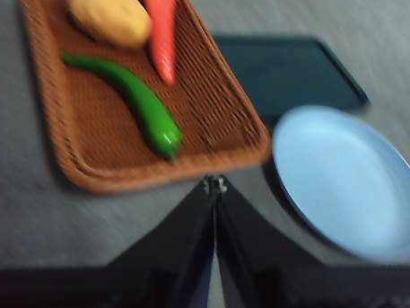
<question>TCP to the yellow-tan potato at (110, 13), side/vertical/depth components?
A. right 0.111 m, up 0.013 m, forward 0.329 m
B. left 0.111 m, up 0.013 m, forward 0.329 m</question>
<answer>B. left 0.111 m, up 0.013 m, forward 0.329 m</answer>
<question>How far should the hand move laterally to line up with the green pepper at (132, 97)?
A. left 0.083 m
B. right 0.083 m</question>
<answer>A. left 0.083 m</answer>
<question>Gripper-to-carrot at (160, 16) alignment offset, please.
A. left 0.063 m, up 0.004 m
B. right 0.063 m, up 0.004 m</question>
<answer>A. left 0.063 m, up 0.004 m</answer>
<question>Side offset from my fingertips to the brown wicker basket at (92, 151)?
A. right 0.111 m
B. left 0.111 m</question>
<answer>B. left 0.111 m</answer>
<question>how far forward along the gripper's axis is the carrot at (160, 16) relative to the finger tips
A. 0.366 m
B. 0.823 m
C. 0.244 m
D. 0.549 m</question>
<answer>A. 0.366 m</answer>
<question>I want to know how far the brown wicker basket at (92, 151) is from the camera.
A. 0.186 m
B. 0.748 m
C. 0.373 m</question>
<answer>C. 0.373 m</answer>
